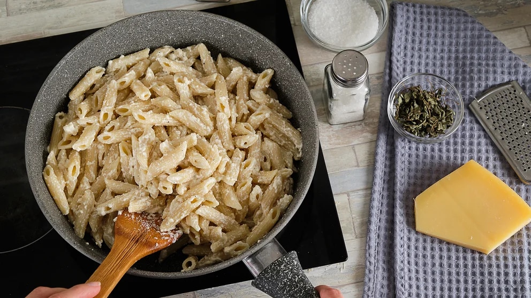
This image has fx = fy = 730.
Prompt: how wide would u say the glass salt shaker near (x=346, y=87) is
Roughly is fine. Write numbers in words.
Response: Forty-eight millimetres.

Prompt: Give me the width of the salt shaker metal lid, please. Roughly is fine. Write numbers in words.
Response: Thirty-eight millimetres.

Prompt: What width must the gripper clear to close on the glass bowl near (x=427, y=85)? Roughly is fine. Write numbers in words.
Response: Eighty-one millimetres.

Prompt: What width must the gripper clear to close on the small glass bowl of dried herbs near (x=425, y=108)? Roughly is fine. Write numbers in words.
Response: Seventy-nine millimetres.

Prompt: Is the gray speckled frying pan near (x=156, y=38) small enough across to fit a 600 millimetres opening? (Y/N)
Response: Y.

